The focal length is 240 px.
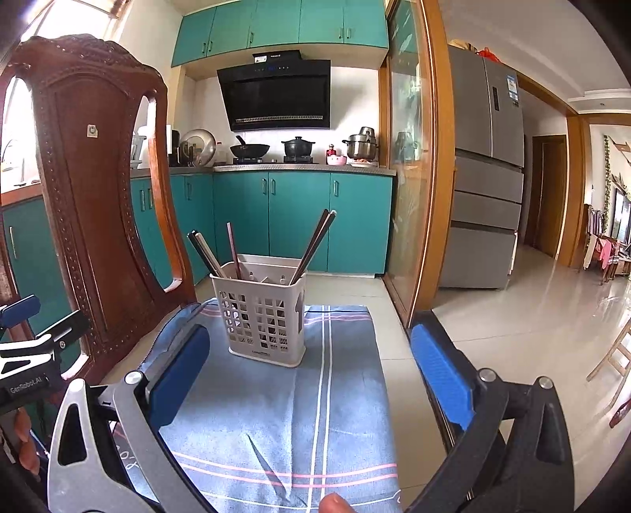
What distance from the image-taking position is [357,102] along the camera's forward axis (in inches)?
72.00

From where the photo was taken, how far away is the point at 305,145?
1.723 metres

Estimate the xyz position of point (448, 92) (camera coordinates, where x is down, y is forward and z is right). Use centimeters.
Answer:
(-86.9, 91.6, 72.2)

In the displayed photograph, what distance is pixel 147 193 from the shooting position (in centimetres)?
91.7

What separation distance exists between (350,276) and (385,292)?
0.319 metres

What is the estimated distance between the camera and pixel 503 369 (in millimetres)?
819

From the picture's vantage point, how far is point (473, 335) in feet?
3.616

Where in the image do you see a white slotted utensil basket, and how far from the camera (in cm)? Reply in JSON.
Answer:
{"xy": [264, 320], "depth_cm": 36.7}

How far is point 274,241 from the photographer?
174.4 centimetres

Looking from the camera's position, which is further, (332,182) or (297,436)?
(332,182)

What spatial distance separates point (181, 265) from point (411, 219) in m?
1.157

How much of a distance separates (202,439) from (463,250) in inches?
69.91

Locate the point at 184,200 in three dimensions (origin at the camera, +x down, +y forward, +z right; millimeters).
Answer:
(-331, 1262, -750)

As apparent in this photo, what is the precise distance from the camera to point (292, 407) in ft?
0.991

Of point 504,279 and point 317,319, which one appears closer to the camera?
point 317,319

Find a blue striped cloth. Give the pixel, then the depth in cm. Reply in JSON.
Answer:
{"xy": [339, 395], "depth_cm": 32.1}

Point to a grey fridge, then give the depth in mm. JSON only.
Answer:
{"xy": [485, 178], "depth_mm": 1303}

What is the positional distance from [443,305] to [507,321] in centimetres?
49.9

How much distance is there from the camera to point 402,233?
56.30 inches

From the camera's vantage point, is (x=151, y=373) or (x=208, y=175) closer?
(x=151, y=373)
